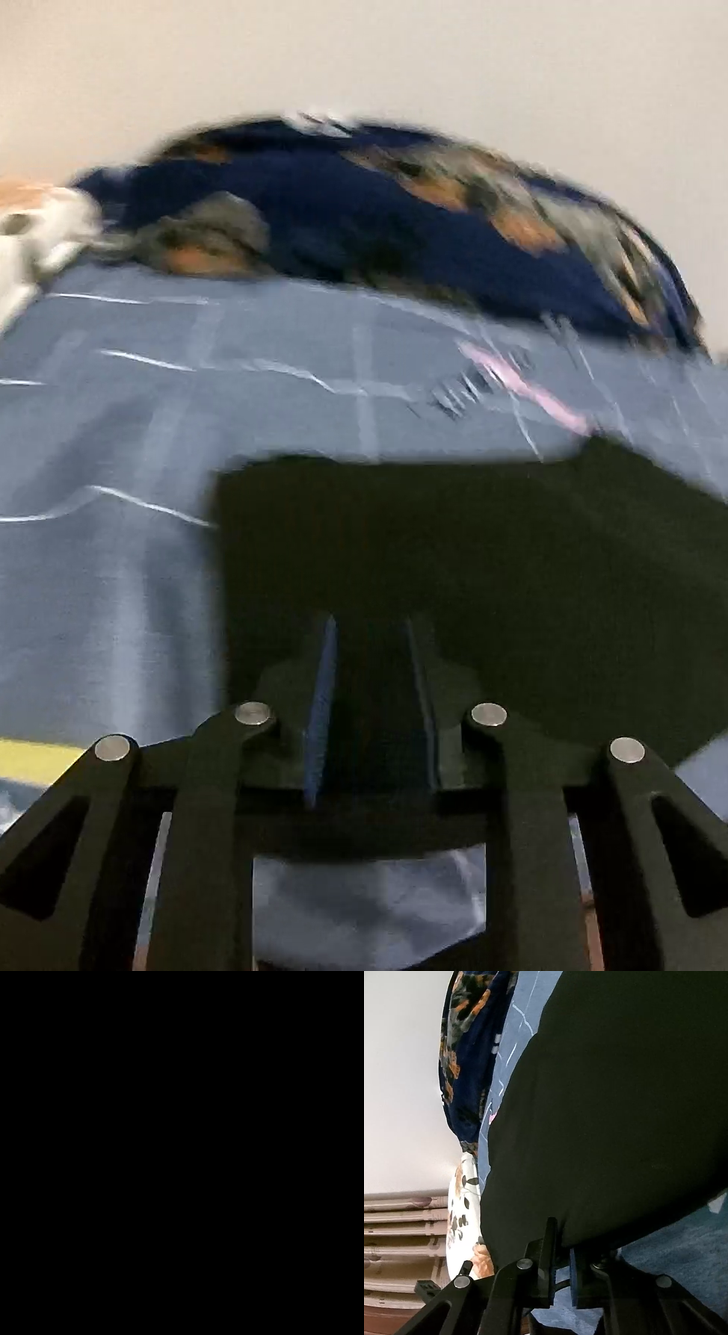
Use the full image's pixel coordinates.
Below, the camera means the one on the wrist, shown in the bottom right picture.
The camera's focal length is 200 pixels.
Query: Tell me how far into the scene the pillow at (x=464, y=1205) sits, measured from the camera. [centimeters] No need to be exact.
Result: 79
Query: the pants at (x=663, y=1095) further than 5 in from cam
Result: nope
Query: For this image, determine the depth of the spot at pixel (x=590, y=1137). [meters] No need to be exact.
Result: 0.11
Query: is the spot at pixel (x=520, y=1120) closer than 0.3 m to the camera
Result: yep
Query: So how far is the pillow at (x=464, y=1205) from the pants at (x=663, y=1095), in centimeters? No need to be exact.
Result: 85
